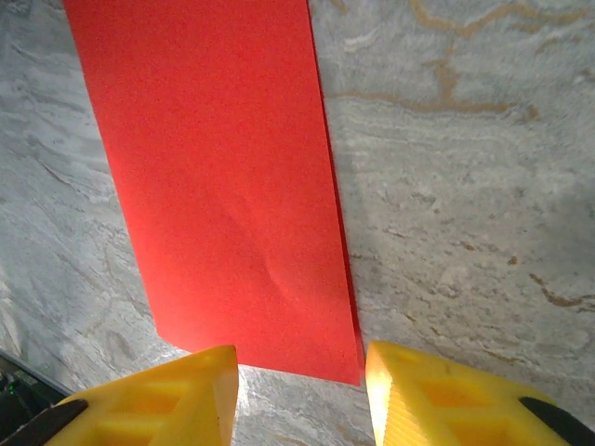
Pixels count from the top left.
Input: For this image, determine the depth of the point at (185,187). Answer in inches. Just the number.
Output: 5.1
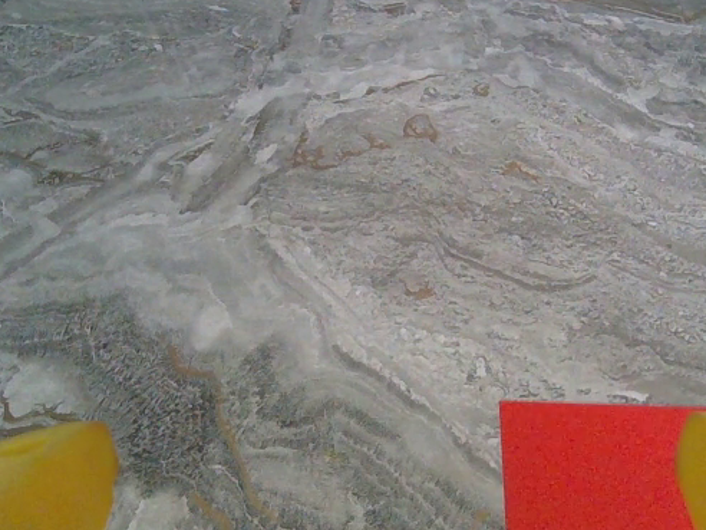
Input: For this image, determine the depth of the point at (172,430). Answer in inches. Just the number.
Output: 6.4
